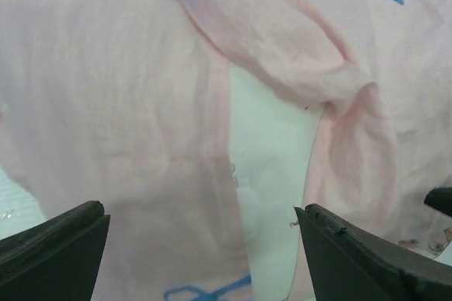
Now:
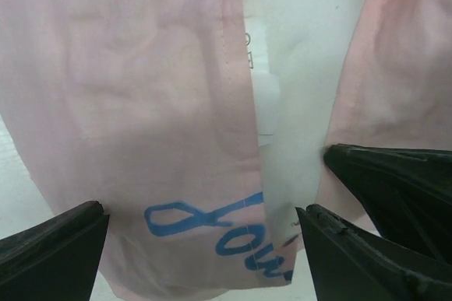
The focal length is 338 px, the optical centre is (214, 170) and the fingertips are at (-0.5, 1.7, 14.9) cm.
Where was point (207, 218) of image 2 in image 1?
[210, 298]
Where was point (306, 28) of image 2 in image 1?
[275, 152]
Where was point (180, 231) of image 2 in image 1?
out of view
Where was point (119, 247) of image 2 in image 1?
out of view
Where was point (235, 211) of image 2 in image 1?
[230, 291]
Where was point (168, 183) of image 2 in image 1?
[180, 271]
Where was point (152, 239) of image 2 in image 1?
out of view
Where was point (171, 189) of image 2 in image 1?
[183, 276]
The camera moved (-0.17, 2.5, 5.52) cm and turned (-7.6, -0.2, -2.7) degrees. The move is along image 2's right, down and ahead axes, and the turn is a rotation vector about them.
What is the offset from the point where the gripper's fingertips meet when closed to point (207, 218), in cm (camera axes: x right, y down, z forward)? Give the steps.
Same point in image 1: (210, 298)
Lens distortion: small
Corrected for the turn = (210, 298) rotated by (7.6, 0.2, 2.7) degrees = (207, 249)
Parallax in y = 249 - 218 = 31 px
Pixels from centre = 249 - 170 = 79 px
Depth = (focal length * move down - pixels from centre * move ahead) / parallax = (338 * 2.5 - 79 * 5.52) / 31 = (845 - 436.08) / 31 = 408.92 / 31 = 13.2 cm
Right of the camera = (x - centre x) * depth / focal length = (207 - 214) * 13.2 / 338 = -0.3 cm
Down from the camera = (y - centre y) * depth / focal length = (218 - 170) * 13.2 / 338 = 1.9 cm
From the fingertips = (right, down, depth) - fingertips = (-0.3, 1.9, 13.2) - (-0.5, 1.7, 14.9) = (0.2, 0.2, -1.7) cm
Between the fingers? maybe
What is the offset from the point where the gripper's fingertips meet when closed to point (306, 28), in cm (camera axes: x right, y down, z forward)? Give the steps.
Same point in image 1: (275, 152)
Lens distortion: small
Corrected for the turn = (275, 152) rotated by (7.6, 0.2, 2.7) degrees = (279, 109)
Parallax in y = 109 - 28 = 81 px
Pixels from centre = 109 - 170 = -61 px
Depth = (focal length * move down - pixels from centre * move ahead) / parallax = (338 * 2.5 - (-61) * 5.52) / 81 = (845 - (-336.72)) / 81 = 1181.72 / 81 = 14.6 cm
Right of the camera = (x - centre x) * depth / focal length = (306 - 214) * 14.6 / 338 = 4.0 cm
Down from the camera = (y - centre y) * depth / focal length = (28 - 170) * 14.6 / 338 = -6.1 cm
From the fingertips = (right, down, depth) - fingertips = (4.0, -6.1, 14.6) - (-0.5, 1.7, 14.9) = (4.5, -7.8, -0.3) cm
Between the fingers? no
